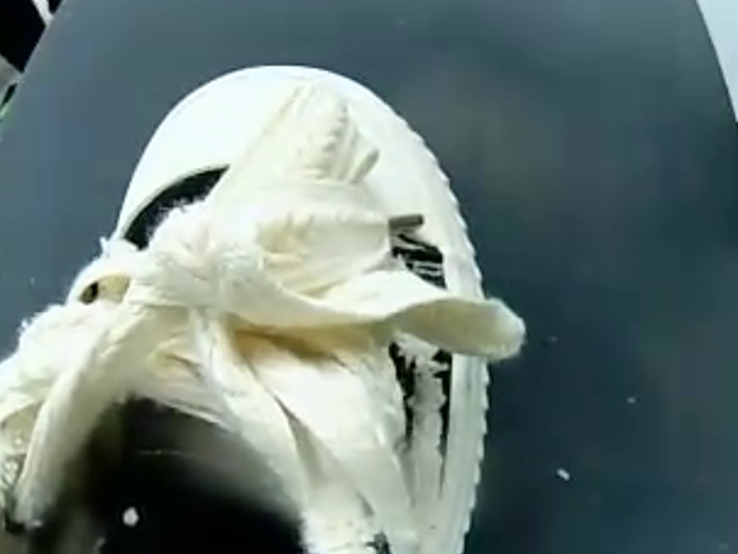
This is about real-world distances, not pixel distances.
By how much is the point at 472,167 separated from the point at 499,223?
28mm

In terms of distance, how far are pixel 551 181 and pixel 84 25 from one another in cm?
27.6

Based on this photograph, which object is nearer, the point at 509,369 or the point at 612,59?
the point at 509,369

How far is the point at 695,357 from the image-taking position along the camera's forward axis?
188 millimetres

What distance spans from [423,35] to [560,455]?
203 mm

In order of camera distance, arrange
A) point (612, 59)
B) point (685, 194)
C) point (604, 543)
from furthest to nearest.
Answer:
point (612, 59)
point (685, 194)
point (604, 543)

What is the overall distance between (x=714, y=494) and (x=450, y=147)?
0.618ft

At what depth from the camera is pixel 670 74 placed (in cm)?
23.7

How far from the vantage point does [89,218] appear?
208 mm

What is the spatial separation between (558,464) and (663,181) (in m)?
0.142

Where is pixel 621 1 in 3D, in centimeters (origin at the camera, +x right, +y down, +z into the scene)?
(14.3, -17.7, 25.5)

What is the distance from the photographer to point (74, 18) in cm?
25.5

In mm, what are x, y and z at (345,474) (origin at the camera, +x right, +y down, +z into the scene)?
(-4, 32, 79)

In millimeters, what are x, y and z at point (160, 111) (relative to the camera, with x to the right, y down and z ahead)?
(-99, -83, 225)

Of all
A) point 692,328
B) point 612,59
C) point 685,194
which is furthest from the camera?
point 612,59

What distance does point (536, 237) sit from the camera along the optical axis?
204 mm

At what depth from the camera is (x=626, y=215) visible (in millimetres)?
208

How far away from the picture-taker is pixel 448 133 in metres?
0.219

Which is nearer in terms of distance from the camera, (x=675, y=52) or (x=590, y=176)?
(x=590, y=176)

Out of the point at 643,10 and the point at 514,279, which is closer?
the point at 514,279

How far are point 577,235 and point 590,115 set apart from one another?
67mm

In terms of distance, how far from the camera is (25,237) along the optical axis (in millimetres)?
207

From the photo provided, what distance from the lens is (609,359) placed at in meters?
0.188
